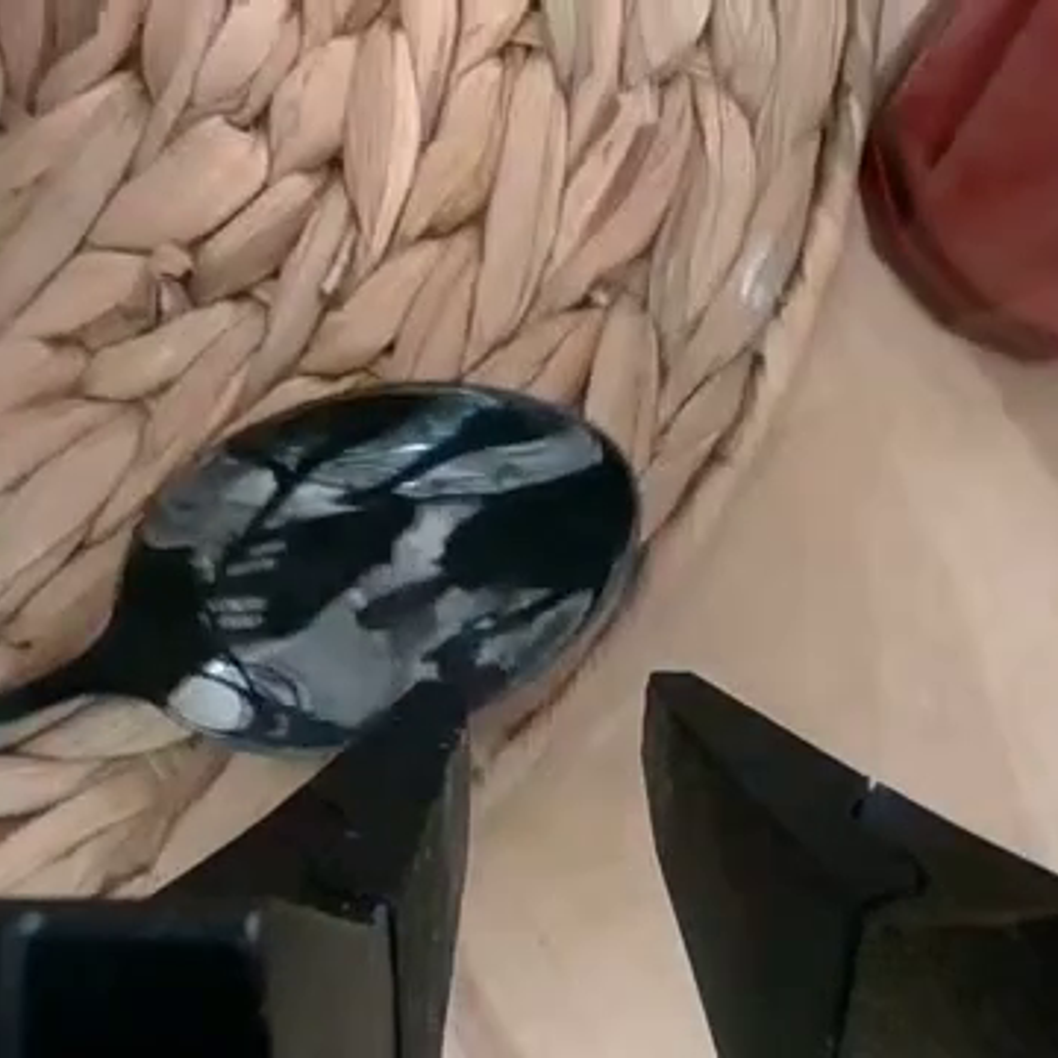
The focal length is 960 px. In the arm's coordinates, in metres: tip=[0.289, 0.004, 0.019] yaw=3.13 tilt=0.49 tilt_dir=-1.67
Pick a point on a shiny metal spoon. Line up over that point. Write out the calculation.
Shiny metal spoon: at (383, 559)
Spot straight below the gripper: (548, 694)
Error right in the picture ≈ -0.022 m
Error up in the picture ≈ 0.017 m
Picture right, in the arm's axes = (cos(yaw), sin(yaw)) = (cos(3.13), sin(3.13)) = (-1.000, 0.012)
Picture up, in the arm's axes = (-sin(yaw), cos(yaw)) = (-0.012, -1.000)
Move = error right × picture right + error up × picture up = -0.022 × (-1.000, 0.012) + 0.017 × (-0.012, -1.000) = (0.022, -0.017) m
Target = tip + move = (0.289, 0.004) + (0.022, -0.017) = (0.311, -0.013) m
Length of the move = √(0.022² + (-0.017)²) = 0.028 m
Already lined up (within 0.02 m)? 0.028 ≥ 0.02, so no
